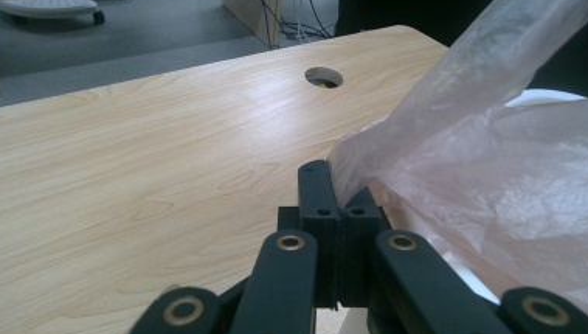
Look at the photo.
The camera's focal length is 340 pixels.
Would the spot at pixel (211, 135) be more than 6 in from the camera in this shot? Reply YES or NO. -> YES
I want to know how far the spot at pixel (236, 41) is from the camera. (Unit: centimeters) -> I'd estimate 172.8 cm.
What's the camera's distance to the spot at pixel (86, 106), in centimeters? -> It's roughly 33.5 cm from the lens.
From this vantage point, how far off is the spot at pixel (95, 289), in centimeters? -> Maybe 21.1 cm.
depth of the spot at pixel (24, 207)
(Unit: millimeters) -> About 246 mm.
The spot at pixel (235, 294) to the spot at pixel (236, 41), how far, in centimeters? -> Around 181.4 cm, point to point.
